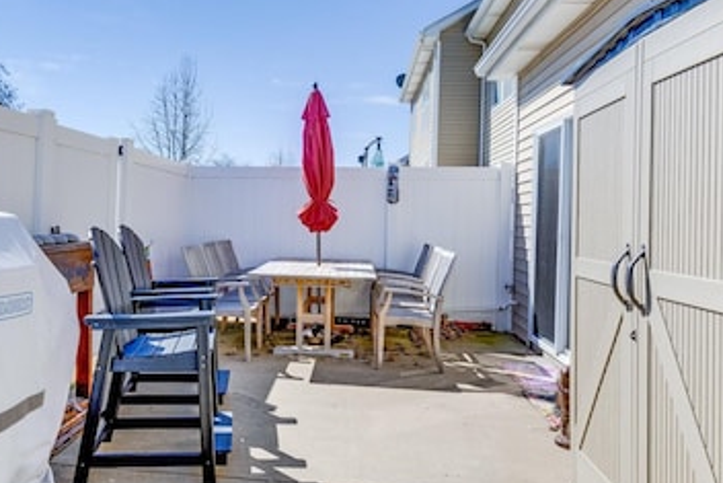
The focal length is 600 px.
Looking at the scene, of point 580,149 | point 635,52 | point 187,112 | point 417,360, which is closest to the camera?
point 635,52

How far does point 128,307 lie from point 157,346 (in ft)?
0.98

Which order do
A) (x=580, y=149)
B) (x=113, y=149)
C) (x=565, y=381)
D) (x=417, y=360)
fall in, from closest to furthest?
1. (x=580, y=149)
2. (x=565, y=381)
3. (x=113, y=149)
4. (x=417, y=360)

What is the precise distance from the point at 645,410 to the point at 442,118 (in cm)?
855

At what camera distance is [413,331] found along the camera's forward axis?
6.82 meters

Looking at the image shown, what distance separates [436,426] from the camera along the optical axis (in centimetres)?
401

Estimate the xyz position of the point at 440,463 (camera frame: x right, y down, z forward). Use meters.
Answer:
(0.40, 1.19, 3.43)

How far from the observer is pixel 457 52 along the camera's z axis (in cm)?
1043

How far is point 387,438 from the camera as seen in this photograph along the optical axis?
12.3 ft

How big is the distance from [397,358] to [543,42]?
3441 millimetres

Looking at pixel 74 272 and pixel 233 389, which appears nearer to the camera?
pixel 74 272

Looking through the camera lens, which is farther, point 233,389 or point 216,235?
point 216,235

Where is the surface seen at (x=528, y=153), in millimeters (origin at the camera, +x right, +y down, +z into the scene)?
(1775, -987, 6937)

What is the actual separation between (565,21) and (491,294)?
128 inches

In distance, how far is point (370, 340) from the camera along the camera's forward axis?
6.54 meters

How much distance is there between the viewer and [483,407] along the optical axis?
14.6ft

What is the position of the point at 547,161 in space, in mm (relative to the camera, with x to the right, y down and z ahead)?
(1783, -811, 6298)

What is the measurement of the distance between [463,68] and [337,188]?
4.16 meters

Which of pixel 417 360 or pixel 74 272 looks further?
pixel 417 360

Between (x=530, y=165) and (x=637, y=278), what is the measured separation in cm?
457

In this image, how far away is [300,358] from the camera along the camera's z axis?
5.61 m

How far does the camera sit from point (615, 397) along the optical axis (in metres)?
2.66

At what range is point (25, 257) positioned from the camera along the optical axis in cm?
212
